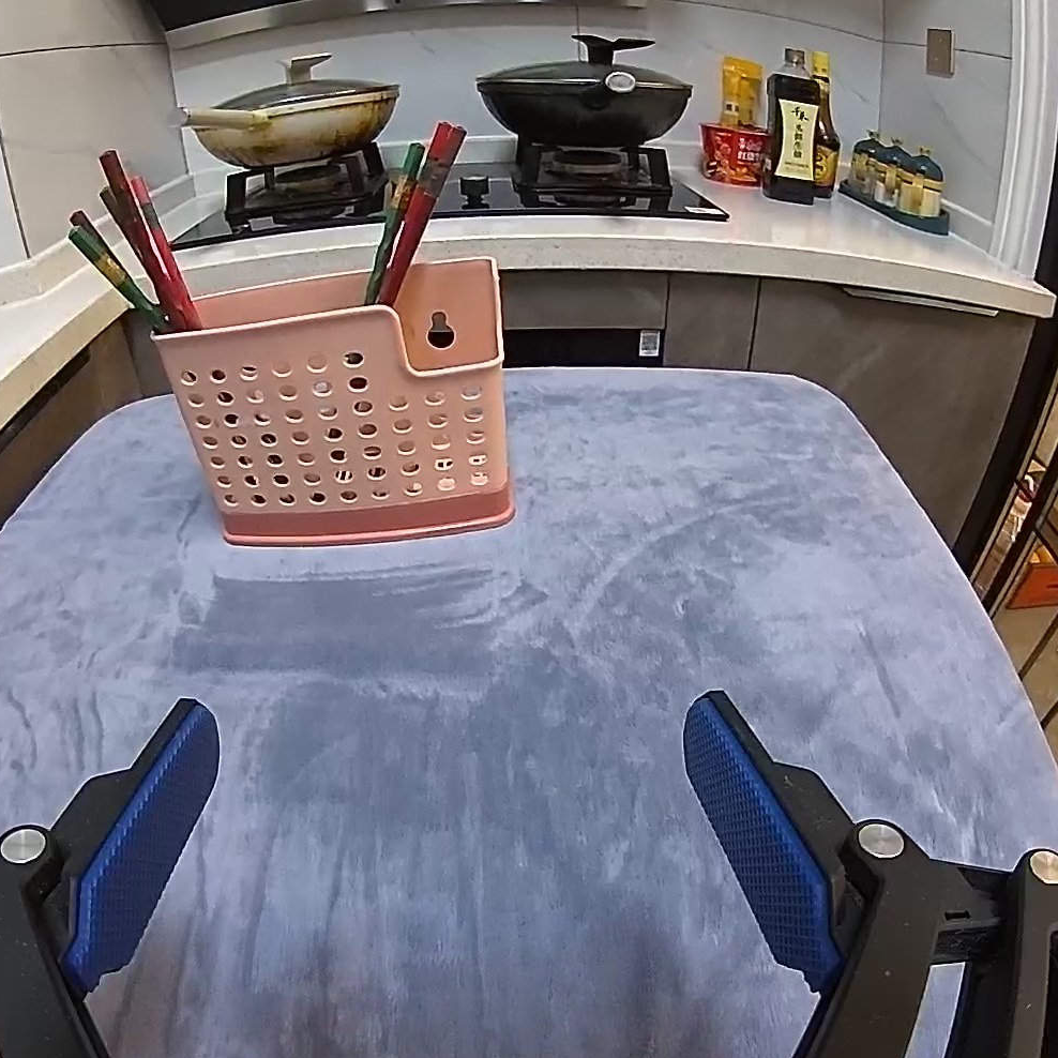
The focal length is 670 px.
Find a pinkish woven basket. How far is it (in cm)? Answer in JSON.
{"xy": [339, 423], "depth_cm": 34.6}
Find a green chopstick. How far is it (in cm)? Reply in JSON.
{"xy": [417, 152], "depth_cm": 31.5}
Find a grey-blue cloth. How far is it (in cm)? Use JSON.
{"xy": [452, 945], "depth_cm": 21.1}
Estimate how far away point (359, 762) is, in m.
0.277
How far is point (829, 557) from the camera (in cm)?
34.6
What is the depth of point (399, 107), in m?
1.076
